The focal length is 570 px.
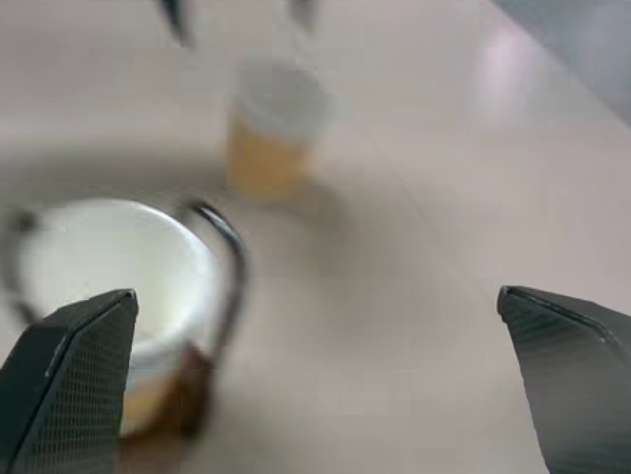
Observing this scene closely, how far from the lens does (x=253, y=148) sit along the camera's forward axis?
385 millimetres

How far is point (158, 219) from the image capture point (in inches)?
8.65

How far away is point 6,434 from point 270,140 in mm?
332

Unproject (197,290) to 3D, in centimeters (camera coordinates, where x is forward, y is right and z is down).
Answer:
(21.4, -4.6, 2.1)

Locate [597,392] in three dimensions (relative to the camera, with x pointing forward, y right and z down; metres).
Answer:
(0.078, 0.038, 0.021)

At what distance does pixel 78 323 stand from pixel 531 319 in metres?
0.072

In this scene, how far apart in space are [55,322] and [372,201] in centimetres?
40.1

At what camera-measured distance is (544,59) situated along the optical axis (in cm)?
80.8

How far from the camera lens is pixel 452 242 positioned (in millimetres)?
468

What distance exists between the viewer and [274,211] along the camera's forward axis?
16.65 inches

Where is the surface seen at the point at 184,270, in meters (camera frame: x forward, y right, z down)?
(0.217, -0.051, 0.013)

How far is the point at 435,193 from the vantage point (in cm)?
50.1

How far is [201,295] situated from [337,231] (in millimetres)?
228

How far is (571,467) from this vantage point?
0.083 metres

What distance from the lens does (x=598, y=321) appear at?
8.2cm

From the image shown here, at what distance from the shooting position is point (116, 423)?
0.291 feet
